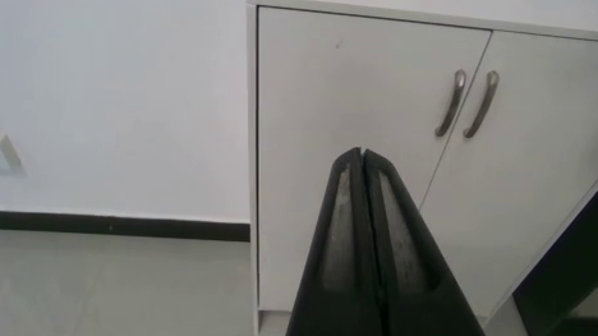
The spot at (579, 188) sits 42.0 centimeters from the camera.
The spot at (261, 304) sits 57.4 centimeters from the camera.
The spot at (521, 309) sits 71.0 centimeters from the camera.
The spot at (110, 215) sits 75.4 centimeters from the camera.
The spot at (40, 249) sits 75.9 centimeters from the camera.
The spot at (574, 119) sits 35.9 centimeters from the camera.
